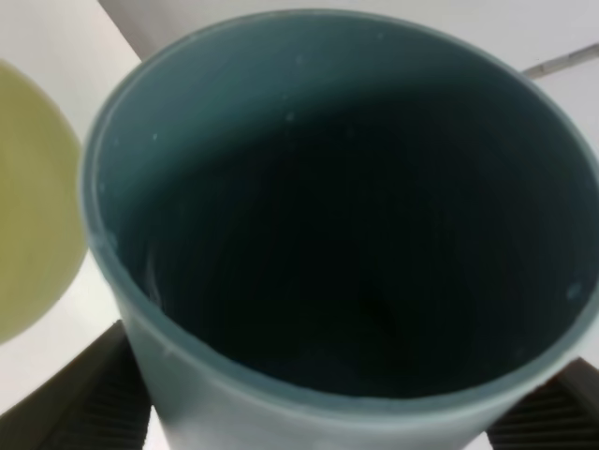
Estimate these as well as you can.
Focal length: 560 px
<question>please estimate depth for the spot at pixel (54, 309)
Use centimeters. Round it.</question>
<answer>21 cm</answer>
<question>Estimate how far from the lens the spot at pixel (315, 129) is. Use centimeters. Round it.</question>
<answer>12 cm</answer>
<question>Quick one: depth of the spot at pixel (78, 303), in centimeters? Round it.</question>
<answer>22 cm</answer>
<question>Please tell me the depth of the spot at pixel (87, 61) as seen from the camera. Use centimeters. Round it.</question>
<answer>24 cm</answer>
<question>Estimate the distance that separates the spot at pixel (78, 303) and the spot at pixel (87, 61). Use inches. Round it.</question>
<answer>4 in</answer>
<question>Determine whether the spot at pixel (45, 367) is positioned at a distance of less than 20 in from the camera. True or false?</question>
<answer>true</answer>
